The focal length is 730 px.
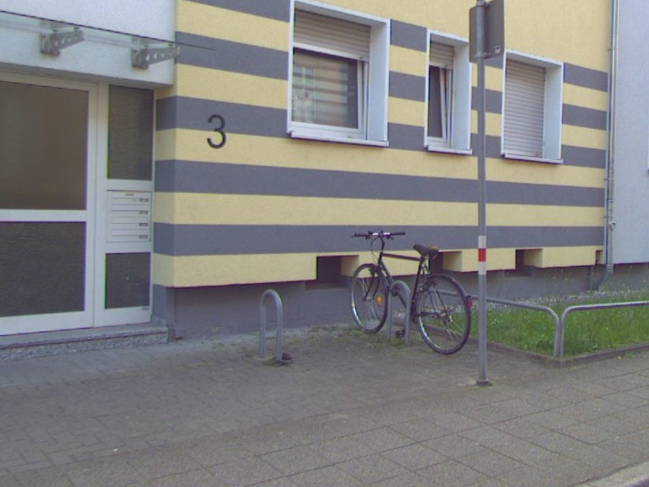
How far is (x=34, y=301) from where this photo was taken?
21.4 feet

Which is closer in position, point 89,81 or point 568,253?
point 89,81

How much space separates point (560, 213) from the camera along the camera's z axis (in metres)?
9.96

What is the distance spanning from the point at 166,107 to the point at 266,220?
4.54 feet

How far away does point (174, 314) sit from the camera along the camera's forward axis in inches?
272

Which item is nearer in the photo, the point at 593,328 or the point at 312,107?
the point at 593,328

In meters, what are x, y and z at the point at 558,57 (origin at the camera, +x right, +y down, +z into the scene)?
(3.24, -2.47, 9.75)

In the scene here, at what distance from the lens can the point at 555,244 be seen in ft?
32.6

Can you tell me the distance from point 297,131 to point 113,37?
1901 mm

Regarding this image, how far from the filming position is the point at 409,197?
8.30 m

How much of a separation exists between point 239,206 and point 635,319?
442 cm

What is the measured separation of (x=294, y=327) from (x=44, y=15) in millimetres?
3524

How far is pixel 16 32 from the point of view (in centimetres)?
594

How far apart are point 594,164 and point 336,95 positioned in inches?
173

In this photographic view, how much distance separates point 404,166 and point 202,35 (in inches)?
106

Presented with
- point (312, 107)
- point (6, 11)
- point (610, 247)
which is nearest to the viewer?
point (6, 11)

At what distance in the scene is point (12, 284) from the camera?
638cm

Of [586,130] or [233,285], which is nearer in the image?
[233,285]

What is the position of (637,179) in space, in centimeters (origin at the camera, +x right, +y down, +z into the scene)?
(488, -96, 1095)

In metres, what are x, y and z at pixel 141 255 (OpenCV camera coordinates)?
(-1.72, 0.10, 7.17)

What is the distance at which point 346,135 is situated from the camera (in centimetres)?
815

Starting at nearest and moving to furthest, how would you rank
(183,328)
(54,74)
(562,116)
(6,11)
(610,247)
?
(6,11)
(54,74)
(183,328)
(562,116)
(610,247)

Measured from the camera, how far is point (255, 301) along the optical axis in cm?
735
